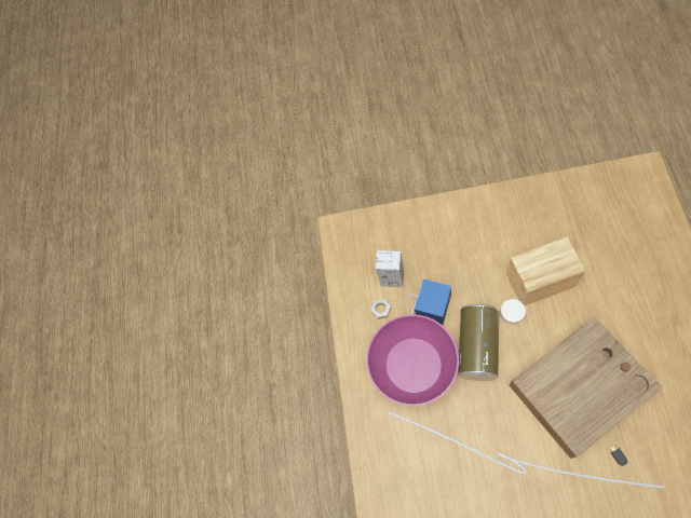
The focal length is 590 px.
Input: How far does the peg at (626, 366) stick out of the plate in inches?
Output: Approximately 0.3 inches.
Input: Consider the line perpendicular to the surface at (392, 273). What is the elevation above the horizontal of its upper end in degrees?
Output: Approximately 2°.
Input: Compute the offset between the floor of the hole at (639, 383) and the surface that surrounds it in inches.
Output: Approximately 0.3 inches.
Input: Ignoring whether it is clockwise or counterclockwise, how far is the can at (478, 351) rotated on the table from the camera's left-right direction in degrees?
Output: Approximately 84°.
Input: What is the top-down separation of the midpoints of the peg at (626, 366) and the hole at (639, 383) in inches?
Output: Approximately 1.3 inches.
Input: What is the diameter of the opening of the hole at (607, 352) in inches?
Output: Approximately 0.7 inches.
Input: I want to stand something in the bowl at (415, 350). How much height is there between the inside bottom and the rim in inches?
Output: Approximately 2.1 inches.
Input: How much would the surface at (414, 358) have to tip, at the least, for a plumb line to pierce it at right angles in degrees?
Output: Approximately 0°.
